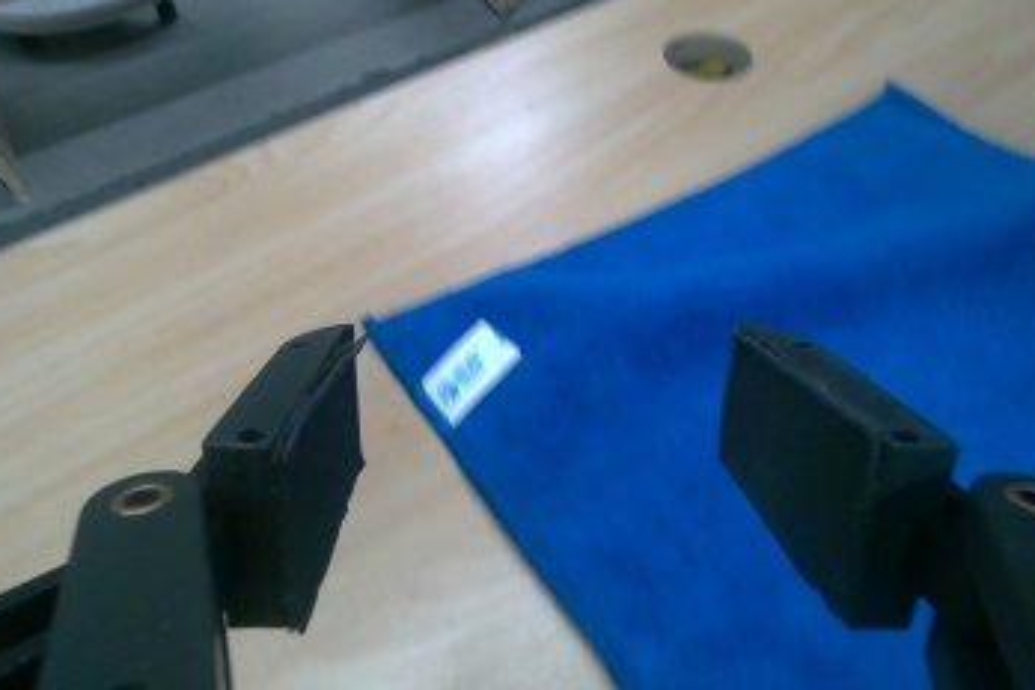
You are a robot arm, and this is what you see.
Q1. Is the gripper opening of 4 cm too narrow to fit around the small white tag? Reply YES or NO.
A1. NO

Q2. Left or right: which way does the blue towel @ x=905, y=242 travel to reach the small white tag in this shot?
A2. left

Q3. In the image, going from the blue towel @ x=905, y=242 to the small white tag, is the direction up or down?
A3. down

